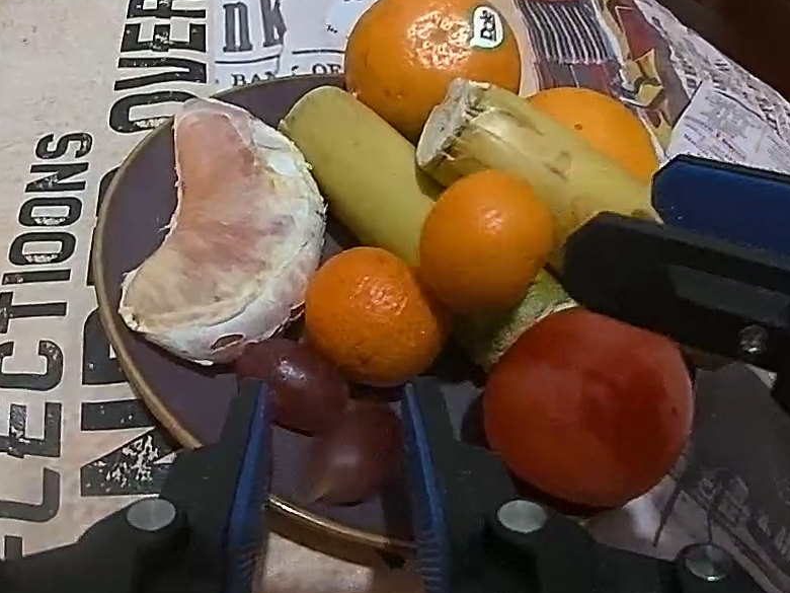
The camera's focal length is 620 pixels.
If the tomato at (589,401) and the tangerine at (370,314) swapped places, which one would move rightward in the picture, the tangerine at (370,314) or the tomato at (589,401)?
Options: the tomato | the tangerine
the tangerine
If a sideways scanning beam hits the tomato at (589,401) after the tangerine at (370,314), is it travelling toward the right or left?
Options: right | left
right
If the dark plate at (189,397) is the target, which direction of camera turn would correct the aim, left or right?
Options: right | left
left
